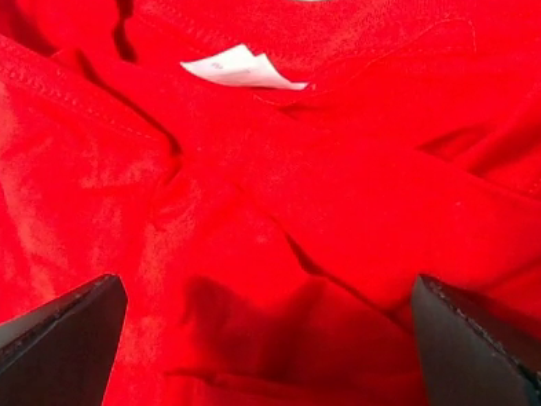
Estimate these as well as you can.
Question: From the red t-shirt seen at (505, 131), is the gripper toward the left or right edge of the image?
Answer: left

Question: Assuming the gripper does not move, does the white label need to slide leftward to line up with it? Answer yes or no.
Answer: no

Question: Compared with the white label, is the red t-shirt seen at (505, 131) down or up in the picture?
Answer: down

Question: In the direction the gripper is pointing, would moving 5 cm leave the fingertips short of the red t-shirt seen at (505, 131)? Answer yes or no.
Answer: no

